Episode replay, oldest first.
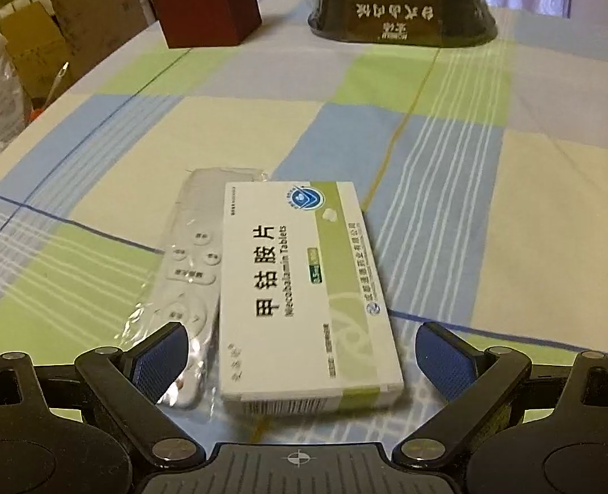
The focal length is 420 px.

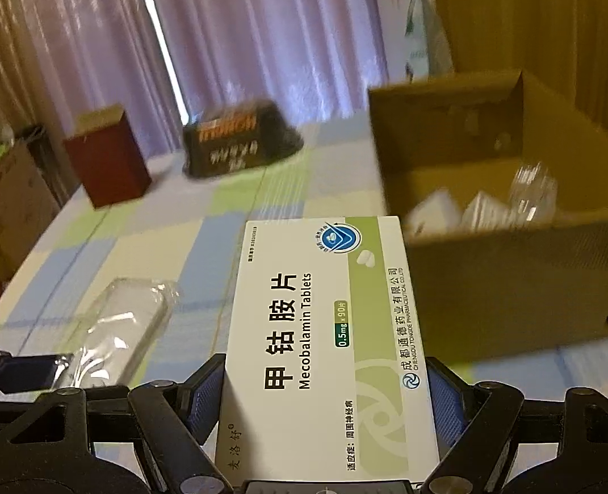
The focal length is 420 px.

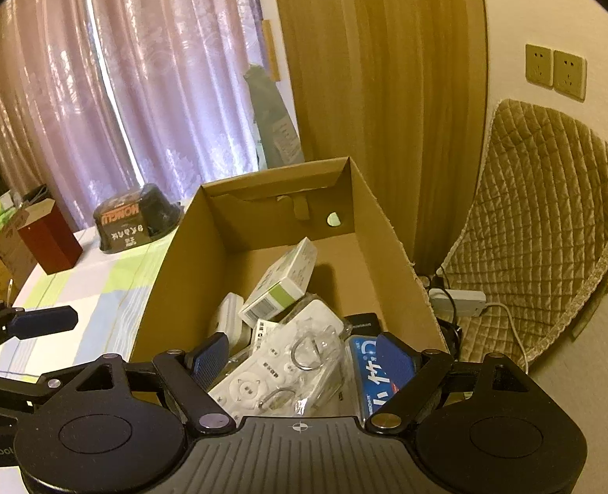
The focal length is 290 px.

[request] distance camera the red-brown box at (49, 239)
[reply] Approximately 45.8 cm.
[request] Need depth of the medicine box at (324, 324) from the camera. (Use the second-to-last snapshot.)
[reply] Approximately 13.8 cm.
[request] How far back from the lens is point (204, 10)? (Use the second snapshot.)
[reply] Approximately 138.0 cm.
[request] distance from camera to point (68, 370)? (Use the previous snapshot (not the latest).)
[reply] Approximately 19.5 cm.
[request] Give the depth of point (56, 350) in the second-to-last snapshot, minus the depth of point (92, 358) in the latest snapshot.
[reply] 10.4 cm.
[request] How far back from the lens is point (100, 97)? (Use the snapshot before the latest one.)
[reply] Approximately 153.1 cm.
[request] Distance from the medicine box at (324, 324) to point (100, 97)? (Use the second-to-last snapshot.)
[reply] Approximately 175.1 cm.
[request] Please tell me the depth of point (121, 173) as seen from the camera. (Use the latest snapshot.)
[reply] Approximately 135.0 cm.
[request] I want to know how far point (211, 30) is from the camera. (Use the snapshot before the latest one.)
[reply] Approximately 142.9 cm.
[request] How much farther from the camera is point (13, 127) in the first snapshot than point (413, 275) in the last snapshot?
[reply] 70.0 cm.
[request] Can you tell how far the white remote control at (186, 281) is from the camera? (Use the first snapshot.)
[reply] Approximately 21.5 cm.
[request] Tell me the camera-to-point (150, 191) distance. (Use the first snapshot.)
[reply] Approximately 29.4 cm.
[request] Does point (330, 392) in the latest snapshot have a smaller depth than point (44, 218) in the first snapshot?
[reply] Yep.
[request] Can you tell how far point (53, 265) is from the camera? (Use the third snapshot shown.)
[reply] Approximately 49.4 cm.
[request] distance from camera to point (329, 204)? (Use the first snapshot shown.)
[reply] Approximately 21.7 cm.
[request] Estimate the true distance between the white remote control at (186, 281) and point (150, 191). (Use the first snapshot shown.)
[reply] Approximately 11.1 cm.
